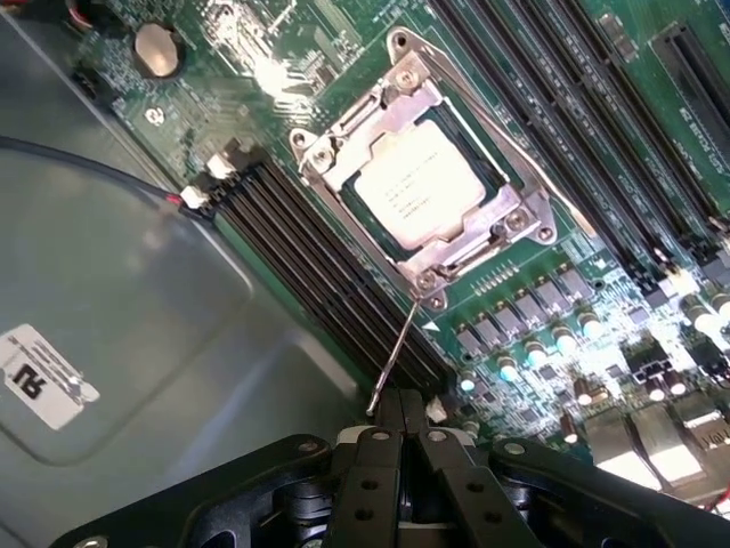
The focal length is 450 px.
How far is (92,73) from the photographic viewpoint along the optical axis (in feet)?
0.663

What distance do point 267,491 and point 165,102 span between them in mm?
180

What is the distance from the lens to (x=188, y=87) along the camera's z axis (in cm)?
19.6

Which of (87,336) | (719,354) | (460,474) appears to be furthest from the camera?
(719,354)

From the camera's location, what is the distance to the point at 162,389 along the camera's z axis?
15.6 centimetres

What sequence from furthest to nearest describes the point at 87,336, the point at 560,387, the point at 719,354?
1. the point at 560,387
2. the point at 719,354
3. the point at 87,336

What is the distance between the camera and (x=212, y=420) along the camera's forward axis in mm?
165

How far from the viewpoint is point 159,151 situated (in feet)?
0.698

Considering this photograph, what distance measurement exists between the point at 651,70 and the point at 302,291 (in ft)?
0.545

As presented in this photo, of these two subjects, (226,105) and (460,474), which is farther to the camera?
(226,105)

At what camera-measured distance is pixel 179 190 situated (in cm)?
21.8

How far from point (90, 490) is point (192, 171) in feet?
0.467

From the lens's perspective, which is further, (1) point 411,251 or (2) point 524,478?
(1) point 411,251

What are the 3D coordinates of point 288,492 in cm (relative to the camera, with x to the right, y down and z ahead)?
(-1.7, 4.6, 9.6)

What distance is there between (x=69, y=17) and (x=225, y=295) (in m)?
0.129

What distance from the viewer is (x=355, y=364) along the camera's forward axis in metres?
0.234

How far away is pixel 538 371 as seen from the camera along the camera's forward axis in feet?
0.697

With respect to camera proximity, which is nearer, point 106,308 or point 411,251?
point 106,308

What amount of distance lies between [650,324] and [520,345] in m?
0.054

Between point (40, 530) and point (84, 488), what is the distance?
0.52 inches

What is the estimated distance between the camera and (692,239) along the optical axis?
6.57 inches

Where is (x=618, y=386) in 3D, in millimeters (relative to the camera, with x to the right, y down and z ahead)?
(118, 50, 206)

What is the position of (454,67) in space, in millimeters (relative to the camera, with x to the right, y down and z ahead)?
(34, -79, 167)
